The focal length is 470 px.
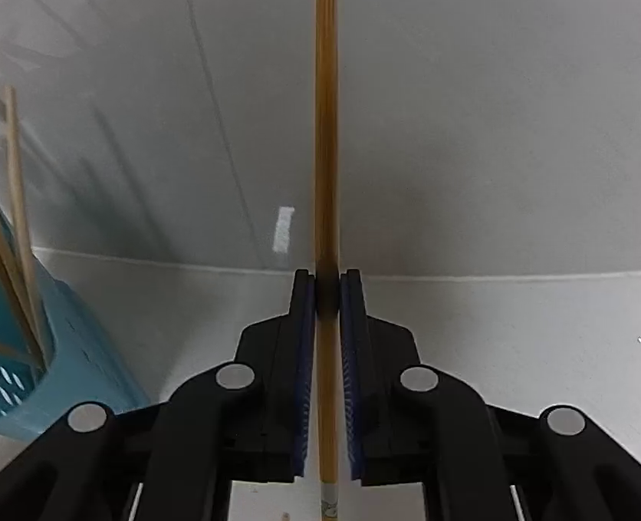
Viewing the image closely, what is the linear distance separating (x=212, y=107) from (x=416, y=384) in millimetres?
195

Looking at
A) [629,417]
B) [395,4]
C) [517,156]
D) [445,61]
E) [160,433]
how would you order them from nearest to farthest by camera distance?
1. [160,433]
2. [395,4]
3. [445,61]
4. [517,156]
5. [629,417]

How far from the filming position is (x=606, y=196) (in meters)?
0.264

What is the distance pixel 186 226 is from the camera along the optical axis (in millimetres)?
335

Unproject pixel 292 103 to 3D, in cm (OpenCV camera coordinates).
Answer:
(-1.4, -7.7, 22.6)

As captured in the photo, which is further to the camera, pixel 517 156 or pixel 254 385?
pixel 517 156

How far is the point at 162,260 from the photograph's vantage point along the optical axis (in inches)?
15.12

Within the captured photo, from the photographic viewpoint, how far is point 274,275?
378mm

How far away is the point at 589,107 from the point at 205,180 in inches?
8.97

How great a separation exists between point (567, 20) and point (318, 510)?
0.315 m

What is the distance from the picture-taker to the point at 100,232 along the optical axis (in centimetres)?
35.9

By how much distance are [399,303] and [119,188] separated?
221mm

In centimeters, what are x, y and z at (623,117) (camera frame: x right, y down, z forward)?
(16.4, -7.0, 20.8)

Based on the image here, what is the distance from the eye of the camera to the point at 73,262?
1.293ft

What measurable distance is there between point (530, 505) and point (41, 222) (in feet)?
1.341

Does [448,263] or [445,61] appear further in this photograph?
[448,263]

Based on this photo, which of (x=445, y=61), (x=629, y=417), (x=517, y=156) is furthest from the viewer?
(x=629, y=417)

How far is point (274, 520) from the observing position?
0.282 meters

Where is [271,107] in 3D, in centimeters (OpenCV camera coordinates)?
(-2.5, -7.7, 22.9)

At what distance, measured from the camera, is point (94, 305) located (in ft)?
1.219

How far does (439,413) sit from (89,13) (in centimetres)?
22.1

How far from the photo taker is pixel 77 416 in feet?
0.238

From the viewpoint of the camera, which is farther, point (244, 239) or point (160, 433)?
point (244, 239)
